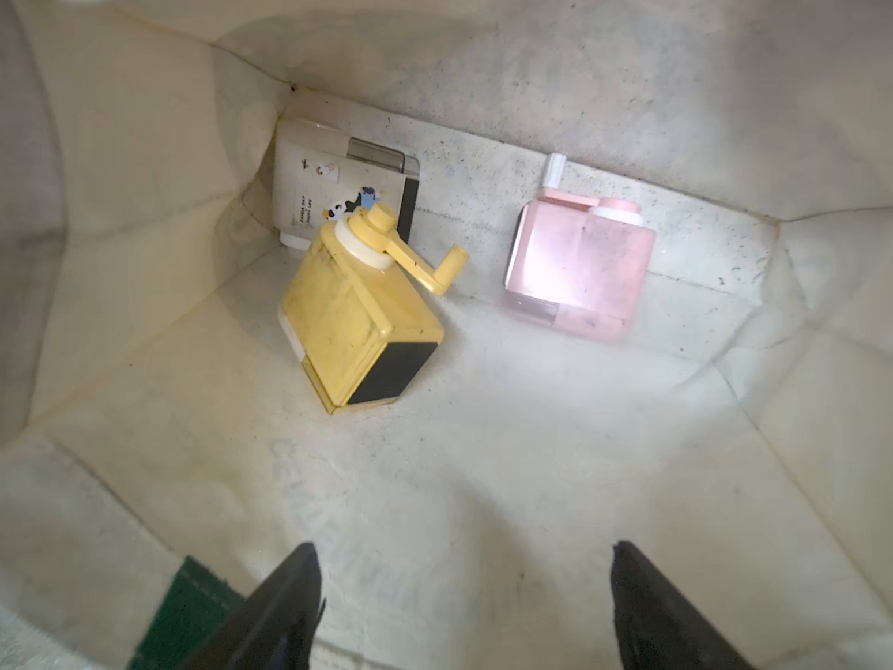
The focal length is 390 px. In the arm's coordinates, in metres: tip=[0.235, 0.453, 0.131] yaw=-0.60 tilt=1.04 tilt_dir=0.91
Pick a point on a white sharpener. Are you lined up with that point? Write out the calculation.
White sharpener: at (331, 186)
Spot straight below the gripper: (444, 589)
Gap right in the picture ≈ -0.075 m
Gap up in the picture ≈ 0.187 m
Picture right, in the arm's axes = (cos(yaw), sin(yaw)) = (cos(-0.60), sin(-0.60)) = (0.825, -0.565)
Picture up, in the arm's axes = (-sin(yaw), cos(yaw)) = (0.565, 0.825)
Move = gap right * picture right + gap up * picture up = -0.075 * (0.825, -0.565) + 0.187 * (0.565, 0.825) = (0.044, 0.197) m
Target = tip + move = (0.235, 0.453) + (0.044, 0.197) = (0.279, 0.650) m
Distance to move = sqrt(0.044^2 + 0.197^2) = 0.202 m
Lined up (within 0.02 m)? 0.202 >= 0.02, so no
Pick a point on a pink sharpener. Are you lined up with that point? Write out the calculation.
Pink sharpener: at (576, 270)
Spot straight below the gripper: (444, 589)
Gap right in the picture ≈ 0.069 m
Gap up in the picture ≈ 0.147 m
Picture right, in the arm's axes = (cos(yaw), sin(yaw)) = (cos(-0.60), sin(-0.60)) = (0.825, -0.565)
Picture up, in the arm's axes = (-sin(yaw), cos(yaw)) = (0.565, 0.825)
Move = gap right * picture right + gap up * picture up = 0.069 * (0.825, -0.565) + 0.147 * (0.565, 0.825) = (0.140, 0.082) m
Target = tip + move = (0.235, 0.453) + (0.140, 0.082) = (0.375, 0.535) m
Distance to move = sqrt(0.140^2 + 0.082^2) = 0.162 m
Lined up (within 0.02 m)? 0.162 >= 0.02, so no
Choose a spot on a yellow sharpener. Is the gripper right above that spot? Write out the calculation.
Yellow sharpener: at (357, 323)
Spot straight below the gripper: (444, 589)
Gap right in the picture ≈ -0.047 m
Gap up in the picture ≈ 0.099 m
Picture right, in the arm's axes = (cos(yaw), sin(yaw)) = (cos(-0.60), sin(-0.60)) = (0.825, -0.565)
Picture up, in the arm's axes = (-sin(yaw), cos(yaw)) = (0.565, 0.825)
Move = gap right * picture right + gap up * picture up = -0.047 * (0.825, -0.565) + 0.099 * (0.565, 0.825) = (0.017, 0.108) m
Target = tip + move = (0.235, 0.453) + (0.017, 0.108) = (0.252, 0.561) m
Distance to move = sqrt(0.017^2 + 0.108^2) = 0.109 m
Lined up (within 0.02 m)? 0.109 >= 0.02, so no
